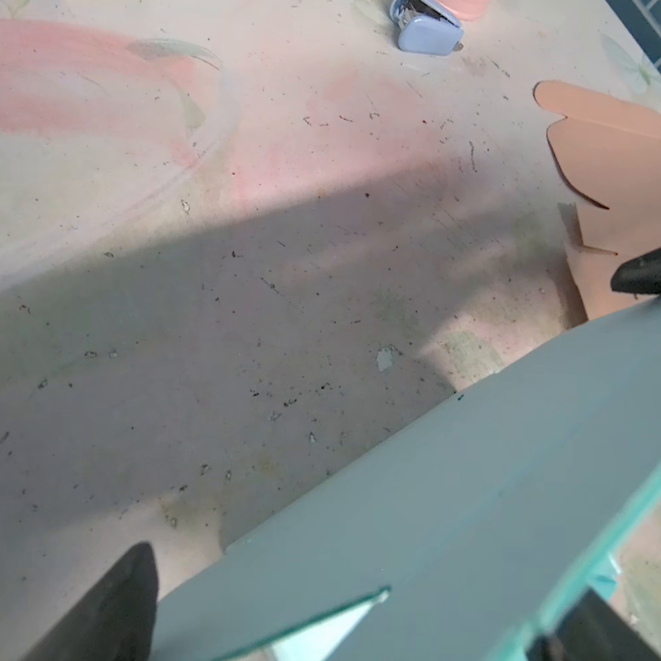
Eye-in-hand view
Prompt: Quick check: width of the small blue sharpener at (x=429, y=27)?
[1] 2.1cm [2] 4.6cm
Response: [2]

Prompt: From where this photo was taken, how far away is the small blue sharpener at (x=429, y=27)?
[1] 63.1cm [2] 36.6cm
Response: [2]

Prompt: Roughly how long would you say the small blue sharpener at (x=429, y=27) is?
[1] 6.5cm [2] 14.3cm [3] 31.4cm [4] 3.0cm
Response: [1]

